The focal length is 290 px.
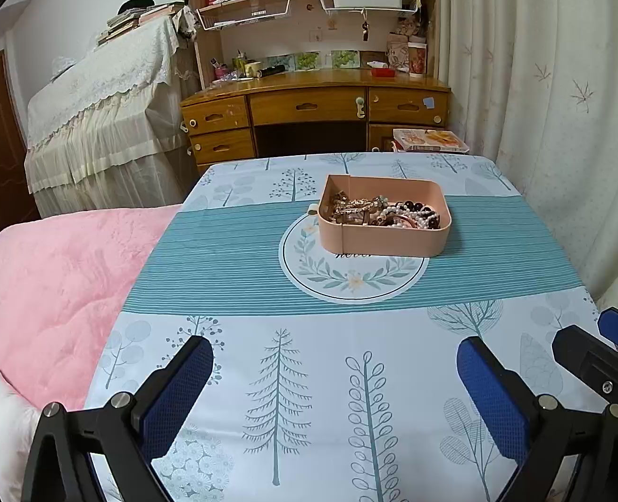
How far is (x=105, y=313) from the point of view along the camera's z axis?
0.514 metres

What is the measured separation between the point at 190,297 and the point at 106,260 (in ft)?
1.585

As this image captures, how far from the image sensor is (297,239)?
0.415 m

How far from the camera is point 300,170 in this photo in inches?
22.75

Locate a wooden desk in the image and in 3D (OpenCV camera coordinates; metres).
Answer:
(315, 102), at (0.017, -0.613, 1.089)

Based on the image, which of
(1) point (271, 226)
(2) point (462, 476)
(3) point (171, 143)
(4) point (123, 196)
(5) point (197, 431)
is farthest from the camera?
(4) point (123, 196)

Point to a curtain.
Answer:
(593, 126)

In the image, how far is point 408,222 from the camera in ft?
1.290

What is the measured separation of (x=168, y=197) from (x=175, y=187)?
6.7 centimetres

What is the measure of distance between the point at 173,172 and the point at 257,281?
1238 millimetres

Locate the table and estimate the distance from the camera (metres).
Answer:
(287, 409), 0.239 metres

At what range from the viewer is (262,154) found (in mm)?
1327

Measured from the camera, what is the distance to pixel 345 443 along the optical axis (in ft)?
0.686

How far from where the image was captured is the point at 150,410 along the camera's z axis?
2.58 inches

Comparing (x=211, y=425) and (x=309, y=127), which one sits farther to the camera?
(x=309, y=127)

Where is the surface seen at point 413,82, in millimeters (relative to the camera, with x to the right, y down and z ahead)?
(421, -708, 1004)

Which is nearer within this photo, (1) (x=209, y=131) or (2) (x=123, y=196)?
(1) (x=209, y=131)

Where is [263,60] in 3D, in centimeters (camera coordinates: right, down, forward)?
(-28.8, -110.8, 141.1)

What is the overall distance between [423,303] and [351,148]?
46.78 inches

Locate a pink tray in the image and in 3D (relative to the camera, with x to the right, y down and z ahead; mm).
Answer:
(381, 239), at (90, -15, 354)

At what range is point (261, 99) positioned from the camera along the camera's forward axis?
3.629 feet

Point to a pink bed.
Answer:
[51,277]
